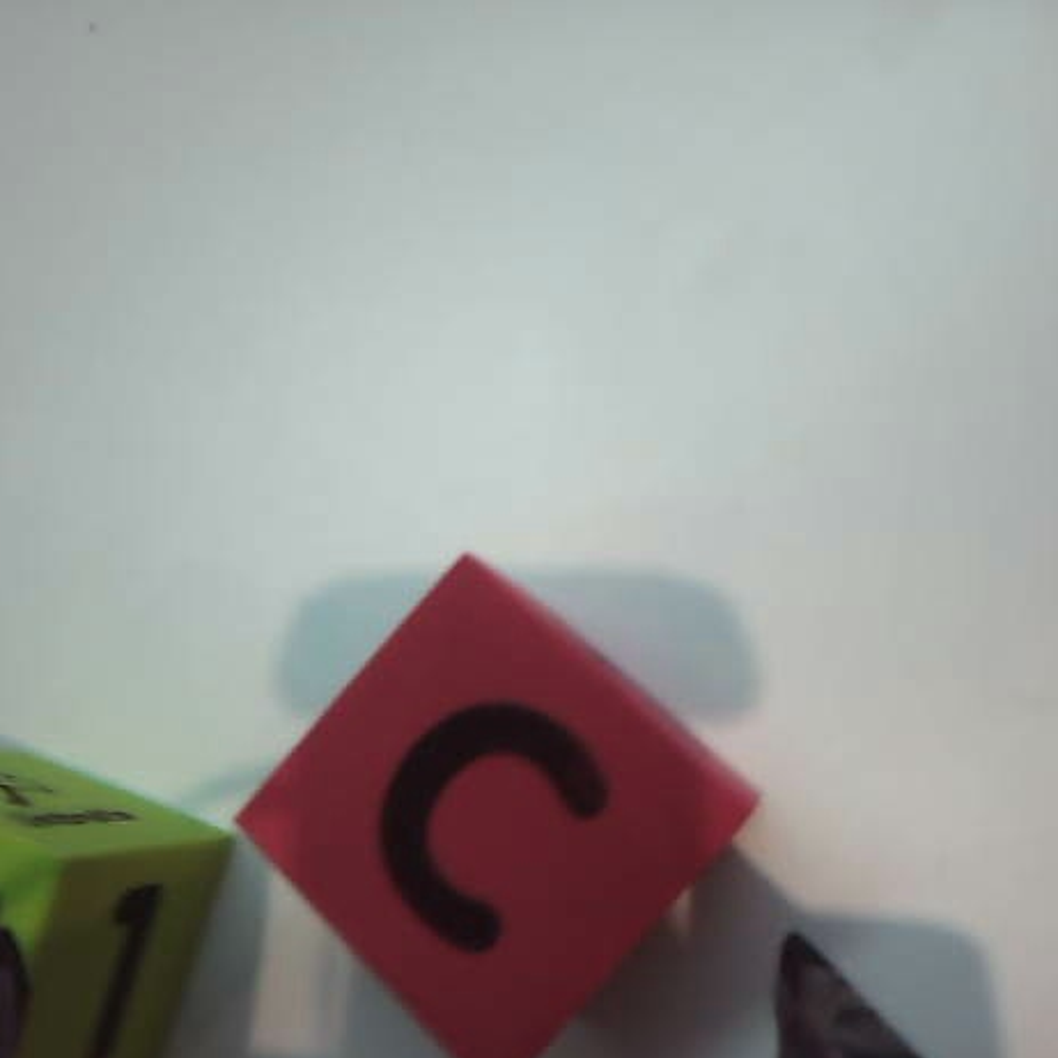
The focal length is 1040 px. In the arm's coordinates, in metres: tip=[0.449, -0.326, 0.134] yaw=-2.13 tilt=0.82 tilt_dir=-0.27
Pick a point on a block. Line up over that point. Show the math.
Block: at (492, 813)
Spot straight below the gripper: (508, 938)
Error right in the image: about -0.002 m
Error up in the image: about 0.014 m
Image right, in the arm's axes = (cos(yaw), sin(yaw)) = (cos(-2.13), sin(-2.13)) = (-0.531, -0.848)
Image up, in the arm's axes = (-sin(yaw), cos(yaw)) = (0.848, -0.531)
Move = error right * image right + error up * image up = -0.002 * (-0.531, -0.848) + 0.014 * (0.848, -0.531) = (0.013, -0.006) m
Goal = tip + move = (0.449, -0.326) + (0.013, -0.006) = (0.462, -0.332) m
Length of the move = sqrt(0.013^2 + (-0.006)^2) = 0.014 m
Lined up to begin with (within 0.02 m)? 0.014 < 0.02, so yes
